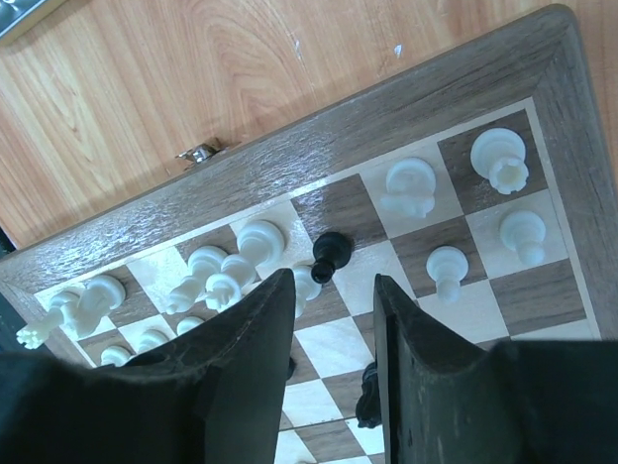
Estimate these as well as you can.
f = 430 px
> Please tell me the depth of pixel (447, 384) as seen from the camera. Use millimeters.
around 43 millimeters
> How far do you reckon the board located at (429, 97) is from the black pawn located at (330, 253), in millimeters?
around 68 millimeters
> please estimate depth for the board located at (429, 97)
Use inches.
around 5.5 inches
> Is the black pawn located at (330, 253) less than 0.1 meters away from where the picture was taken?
no
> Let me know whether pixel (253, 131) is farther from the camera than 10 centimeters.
yes
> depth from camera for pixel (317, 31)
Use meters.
around 0.164 meters
